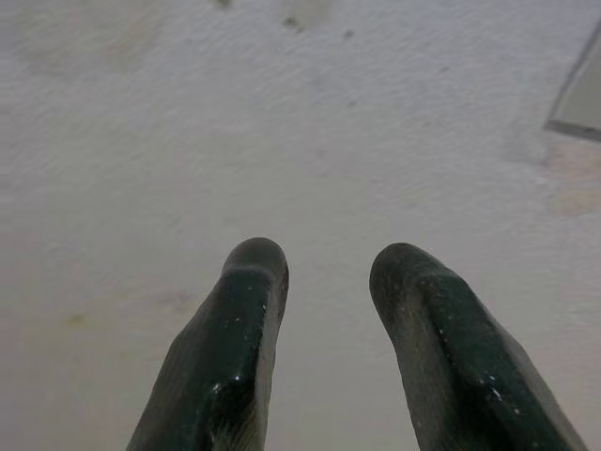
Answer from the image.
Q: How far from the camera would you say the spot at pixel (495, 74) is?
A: Its depth is about 19.7 cm.
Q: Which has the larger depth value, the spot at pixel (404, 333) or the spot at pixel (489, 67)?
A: It would be the spot at pixel (489, 67).
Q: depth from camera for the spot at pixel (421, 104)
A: Looks like 20.1 cm.
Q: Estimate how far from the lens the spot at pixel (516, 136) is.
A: About 21.4 cm from the camera.
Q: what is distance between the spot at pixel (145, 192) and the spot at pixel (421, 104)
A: It's about 15.7 cm.
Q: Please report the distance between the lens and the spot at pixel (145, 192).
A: Roughly 21.1 cm from the viewpoint.
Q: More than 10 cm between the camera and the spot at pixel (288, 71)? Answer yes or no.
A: Yes.
